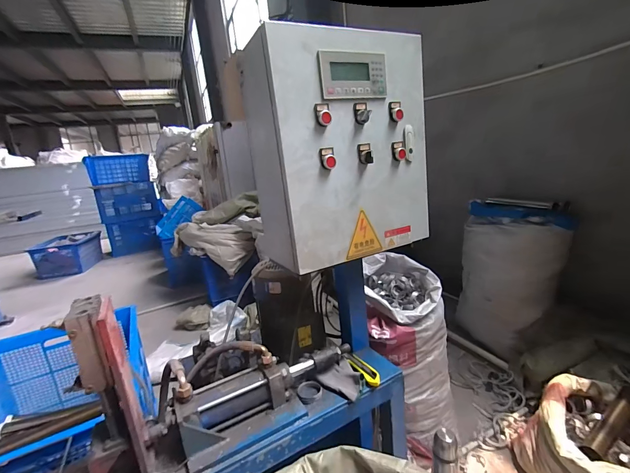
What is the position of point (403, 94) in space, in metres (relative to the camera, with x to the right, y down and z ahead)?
(0.212, -0.342, 0.766)

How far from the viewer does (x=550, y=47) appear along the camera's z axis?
1.49m

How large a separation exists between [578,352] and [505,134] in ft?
3.57

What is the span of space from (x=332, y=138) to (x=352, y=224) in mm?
201

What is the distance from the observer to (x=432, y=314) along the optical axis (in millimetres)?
1127

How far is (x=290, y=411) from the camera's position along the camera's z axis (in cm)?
71.9

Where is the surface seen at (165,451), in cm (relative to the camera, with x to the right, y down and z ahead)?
(-31.1, 44.6, 66.1)

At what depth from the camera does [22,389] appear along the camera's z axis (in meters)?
1.34

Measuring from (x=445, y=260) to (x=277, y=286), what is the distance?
137.2 centimetres

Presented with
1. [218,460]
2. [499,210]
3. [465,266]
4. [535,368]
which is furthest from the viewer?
[465,266]

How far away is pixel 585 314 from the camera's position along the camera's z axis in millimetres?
1414

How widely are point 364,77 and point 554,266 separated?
1.30m

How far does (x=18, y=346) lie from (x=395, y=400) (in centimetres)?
153.5

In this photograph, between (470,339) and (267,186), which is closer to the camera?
(267,186)

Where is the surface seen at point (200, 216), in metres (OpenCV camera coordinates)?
(-0.910, -0.160, 2.522)

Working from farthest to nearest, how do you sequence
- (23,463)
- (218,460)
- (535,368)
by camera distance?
(535,368) > (23,463) > (218,460)

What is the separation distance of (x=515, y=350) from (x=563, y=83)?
1.27m

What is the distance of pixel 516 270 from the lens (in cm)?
152.8

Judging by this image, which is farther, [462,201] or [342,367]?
[462,201]

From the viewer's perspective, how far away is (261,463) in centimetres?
65.4

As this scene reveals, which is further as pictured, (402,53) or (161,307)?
(161,307)

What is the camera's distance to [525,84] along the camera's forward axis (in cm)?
156.9

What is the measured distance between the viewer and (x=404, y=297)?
1.25 m
